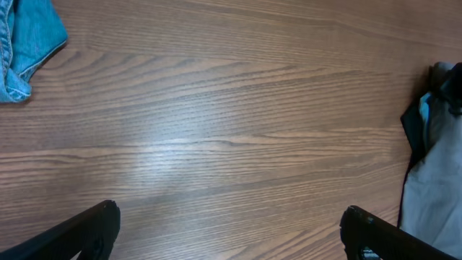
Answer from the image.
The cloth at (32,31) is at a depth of 26cm.
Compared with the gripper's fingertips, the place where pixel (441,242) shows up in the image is lower.
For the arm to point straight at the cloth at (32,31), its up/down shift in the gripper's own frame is 6cm up.
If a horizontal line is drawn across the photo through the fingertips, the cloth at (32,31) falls above it.
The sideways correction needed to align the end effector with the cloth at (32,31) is 22cm left.
